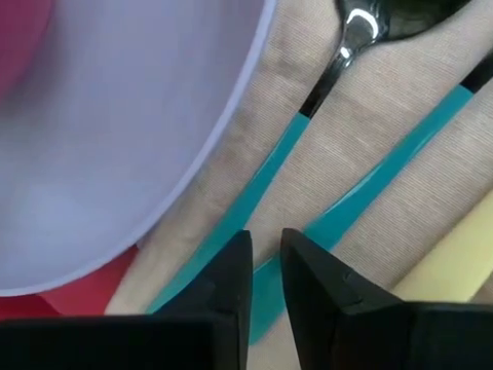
<question>Hey, is the hand aimed at the tan napkin at (396, 82) to within about 3 cm?</question>
<answer>No</answer>
<question>In this wrist-cam shot, is the spoon at (378, 21) on the left or the right side of the fingers?</question>
<answer>right</answer>
<question>What vertical jog, in the tool frame, puts the fingertips in line with the spoon at (378, 21) in cm?</question>
<answer>up: 6.7</answer>
<question>how far do the fingers have to go forward to get to the spoon at (378, 21)
Answer in cm. Number only.</question>
<answer>1.0</answer>
<question>fingertips to the tan napkin at (396, 82), forward component along the gripper's pointing direction only in cm? Number only.</question>
<answer>0.6</answer>
